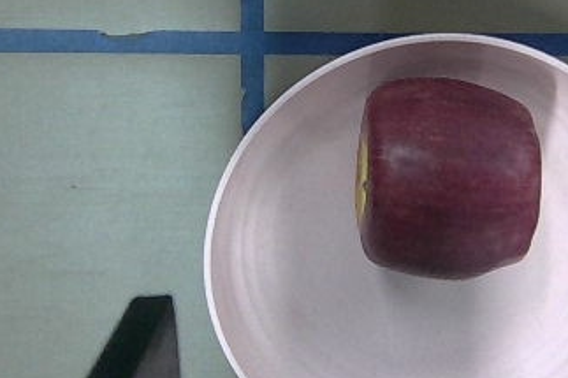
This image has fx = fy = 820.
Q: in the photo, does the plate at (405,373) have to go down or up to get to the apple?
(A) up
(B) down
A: (A) up
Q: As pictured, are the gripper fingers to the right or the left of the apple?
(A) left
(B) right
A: (A) left
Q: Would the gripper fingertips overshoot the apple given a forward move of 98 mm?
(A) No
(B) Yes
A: (A) No
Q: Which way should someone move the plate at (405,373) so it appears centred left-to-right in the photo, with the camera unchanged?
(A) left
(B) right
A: (A) left
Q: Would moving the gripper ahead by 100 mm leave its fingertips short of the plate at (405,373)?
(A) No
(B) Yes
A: (B) Yes
